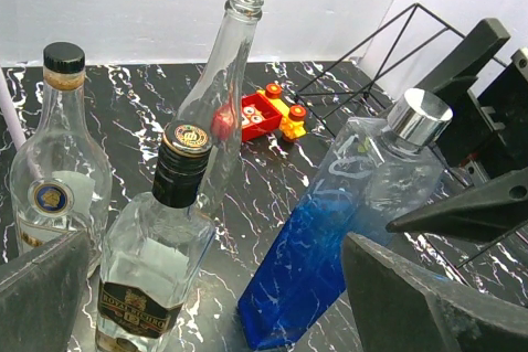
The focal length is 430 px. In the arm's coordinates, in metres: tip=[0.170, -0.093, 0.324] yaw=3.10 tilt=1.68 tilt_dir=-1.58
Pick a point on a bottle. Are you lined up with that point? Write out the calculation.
Bottle: pixel (158, 241)
Going straight down, the gripper lands: below the picture
Gap right in the picture: about -0.010 m
Gap up in the picture: about 0.082 m
Picture right, in the arm's axes = (cos(yaw), sin(yaw)) = (cos(3.10), sin(3.10)) = (-0.999, 0.042)
Picture up, in the arm's axes = (-sin(yaw), cos(yaw)) = (-0.042, -0.999)
Move = gap right * picture right + gap up * picture up = -0.010 * (-0.999, 0.042) + 0.082 * (-0.042, -0.999) = (0.007, -0.082) m
New position = tip + move = (0.170, -0.093) + (0.007, -0.082) = (0.177, -0.175) m
Length of the move = sqrt(0.007^2 + (-0.082)^2) = 0.082 m
Lined up (within 0.02 m)? 0.082 >= 0.02, so no
